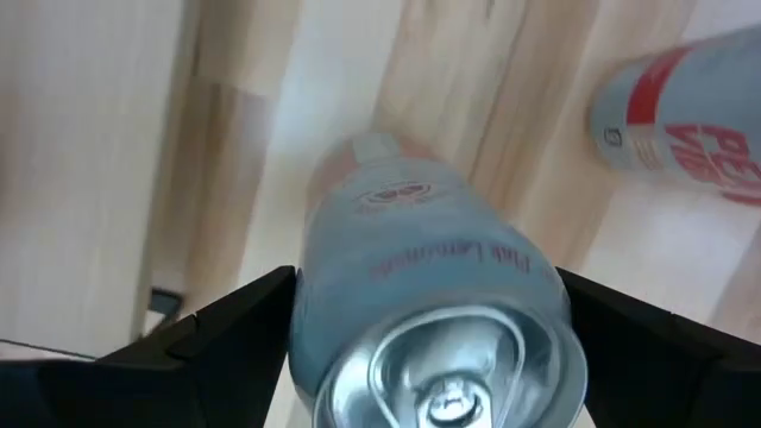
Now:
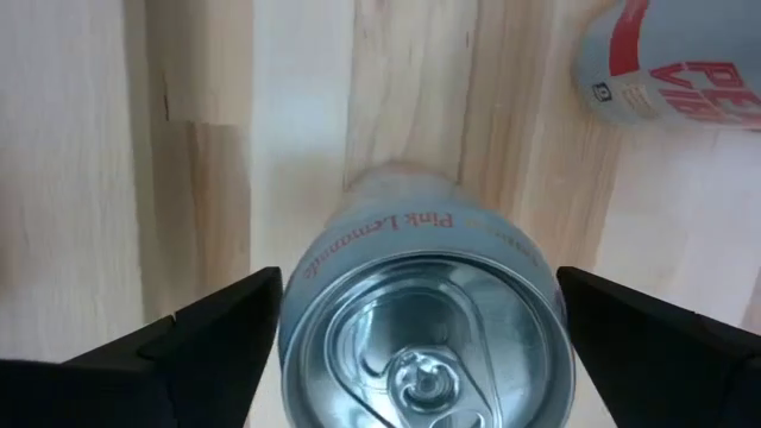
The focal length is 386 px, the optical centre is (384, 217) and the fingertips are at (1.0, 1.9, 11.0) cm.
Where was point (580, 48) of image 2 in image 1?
[599, 94]
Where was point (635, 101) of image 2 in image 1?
[643, 151]
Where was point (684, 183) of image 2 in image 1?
[662, 232]
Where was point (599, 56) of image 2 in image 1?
[618, 105]
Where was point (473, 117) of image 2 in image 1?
[491, 133]
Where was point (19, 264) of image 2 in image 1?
[21, 188]
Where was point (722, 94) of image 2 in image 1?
[727, 160]
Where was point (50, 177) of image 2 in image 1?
[75, 105]
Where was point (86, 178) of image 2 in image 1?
[114, 115]
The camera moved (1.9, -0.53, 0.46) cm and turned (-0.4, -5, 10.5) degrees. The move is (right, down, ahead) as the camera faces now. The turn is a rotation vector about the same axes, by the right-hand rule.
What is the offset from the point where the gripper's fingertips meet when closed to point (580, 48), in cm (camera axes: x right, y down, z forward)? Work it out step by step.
Match in image 1: (599, 94)
Lens distortion: small
Without the rotation = (599, 94) rotated by (0.4, 5, -10.5) degrees = (618, 42)
Disparity in x = 618 − 580 = 38 px
Pixels from centre = 618 − 384 = 234 px
Depth = (focal length × move right − pixels from centre × move ahead) / disparity = (386 × 1.9 − 234 × 0.46) / 38 = (733.4 − 107.64) / 38 = 625.76 / 38 = 16.5 cm
Right of the camera ≈ 8.6 cm
Down from the camera ≈ -7.3 cm
From the fingertips = (right, down, depth) − fingertips = (8.6, -7.3, 16.5) − (1.0, 1.9, 11.0) = (7.6, -9.2, 5.5) cm
Between the fingers? no
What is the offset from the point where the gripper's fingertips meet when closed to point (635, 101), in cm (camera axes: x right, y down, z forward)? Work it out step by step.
Match in image 1: (643, 151)
Lens distortion: small
Without the rotation = (643, 151) rotated by (0.4, 5, -10.5) degrees = (677, 91)
Disparity in x = 677 − 635 = 42 px
Pixels from centre = 677 − 384 = 293 px
Depth = (focal length × move right − pixels from centre × move ahead) / disparity = (386 × 1.9 − 293 × 0.46) / 42 = (733.4 − 134.78) / 42 = 598.62 / 42 = 14.3 cm
Right of the camera ≈ 9.5 cm
Down from the camera ≈ -4.3 cm
From the fingertips = (right, down, depth) − fingertips = (9.5, -4.3, 14.3) − (1.0, 1.9, 11.0) = (8.5, -6.2, 3.3) cm
Between the fingers? no
